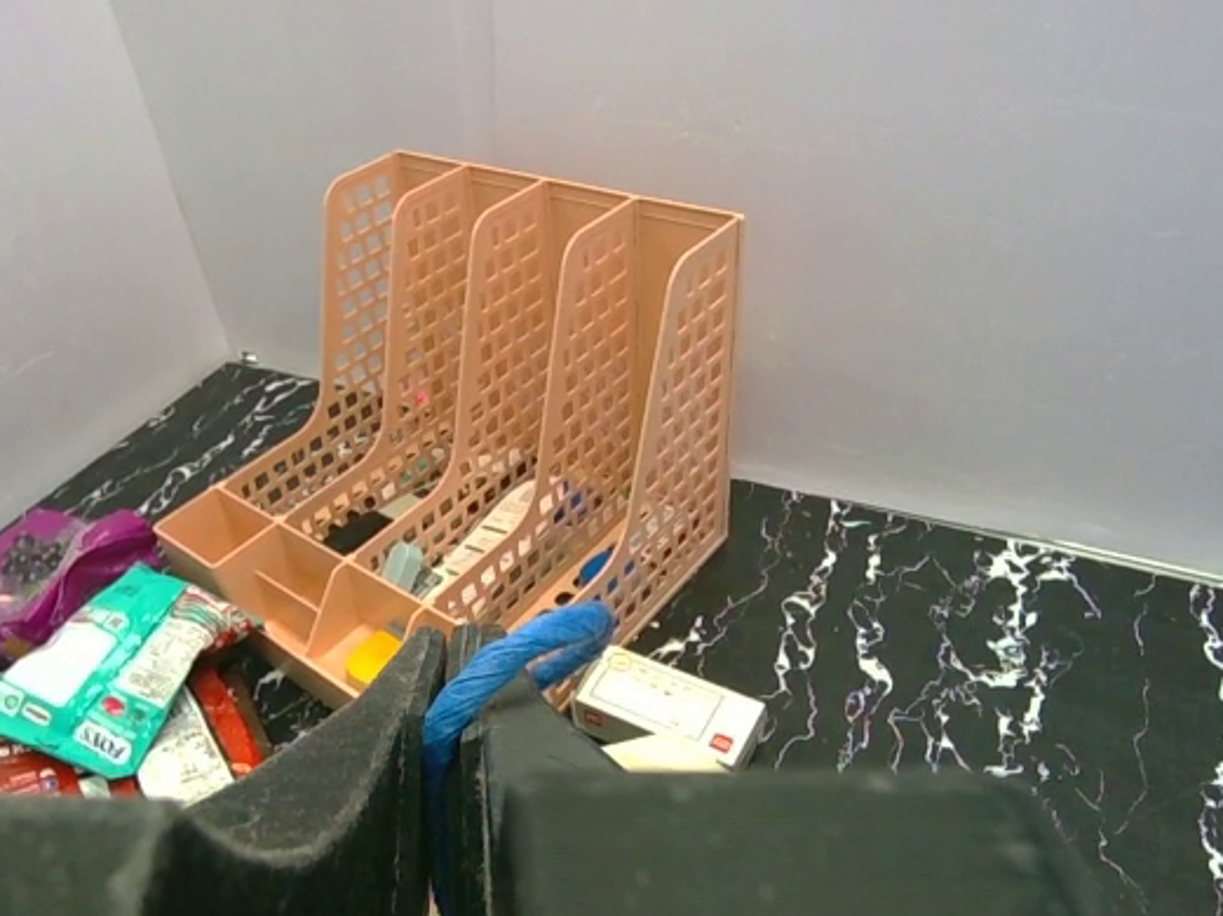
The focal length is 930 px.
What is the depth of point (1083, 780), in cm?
55.8
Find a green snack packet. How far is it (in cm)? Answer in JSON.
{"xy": [85, 698], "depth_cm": 60.5}
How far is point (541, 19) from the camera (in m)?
0.699
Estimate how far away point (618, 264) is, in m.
0.639
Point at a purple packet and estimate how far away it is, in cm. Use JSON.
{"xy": [22, 586], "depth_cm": 70.8}
